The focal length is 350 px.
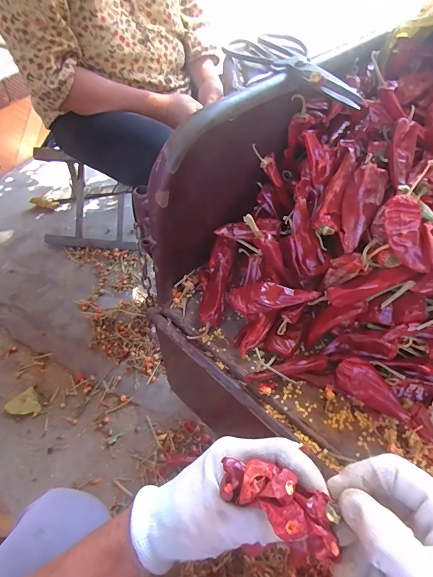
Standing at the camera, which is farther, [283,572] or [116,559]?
[283,572]

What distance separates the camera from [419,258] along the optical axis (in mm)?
322

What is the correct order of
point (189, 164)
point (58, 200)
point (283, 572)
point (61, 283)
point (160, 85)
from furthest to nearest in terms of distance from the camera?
point (58, 200) → point (61, 283) → point (160, 85) → point (283, 572) → point (189, 164)

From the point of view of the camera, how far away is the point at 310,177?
410 millimetres

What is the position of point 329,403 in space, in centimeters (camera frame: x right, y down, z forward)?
(12.1, 12.3, 37.3)

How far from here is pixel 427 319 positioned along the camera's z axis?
345 millimetres

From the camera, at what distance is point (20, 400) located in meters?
0.775

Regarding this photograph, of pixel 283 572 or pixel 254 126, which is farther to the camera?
pixel 283 572

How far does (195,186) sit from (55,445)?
678 millimetres

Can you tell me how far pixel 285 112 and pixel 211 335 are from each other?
28.0cm

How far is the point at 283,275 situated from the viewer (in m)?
0.401

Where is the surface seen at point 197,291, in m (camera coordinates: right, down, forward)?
(-0.024, 0.004, 0.455)

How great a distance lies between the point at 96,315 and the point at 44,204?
0.446 meters

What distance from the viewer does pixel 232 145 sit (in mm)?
370

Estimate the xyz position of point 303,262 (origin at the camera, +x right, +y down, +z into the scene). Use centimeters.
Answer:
(10.0, -3.0, 40.3)

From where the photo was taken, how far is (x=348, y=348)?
397 millimetres

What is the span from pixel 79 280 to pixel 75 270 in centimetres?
4.1

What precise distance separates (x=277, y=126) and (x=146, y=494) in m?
0.405

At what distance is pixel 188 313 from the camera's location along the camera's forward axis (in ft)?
1.435

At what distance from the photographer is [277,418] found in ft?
1.206

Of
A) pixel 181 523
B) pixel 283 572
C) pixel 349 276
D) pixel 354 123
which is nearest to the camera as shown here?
pixel 181 523

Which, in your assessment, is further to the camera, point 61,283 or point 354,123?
point 61,283

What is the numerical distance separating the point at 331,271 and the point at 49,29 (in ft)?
1.956
